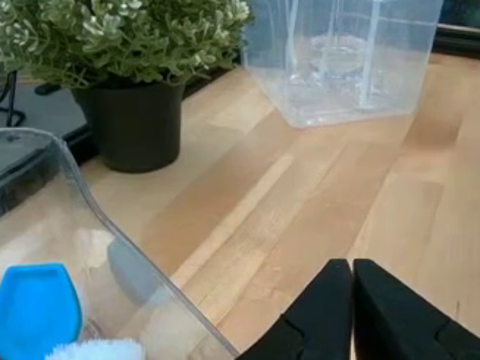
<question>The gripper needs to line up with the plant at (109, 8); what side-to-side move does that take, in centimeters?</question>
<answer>Looks like 12.5 cm to the left.</answer>
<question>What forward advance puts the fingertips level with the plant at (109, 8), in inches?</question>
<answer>Approximately 7.7 in.</answer>
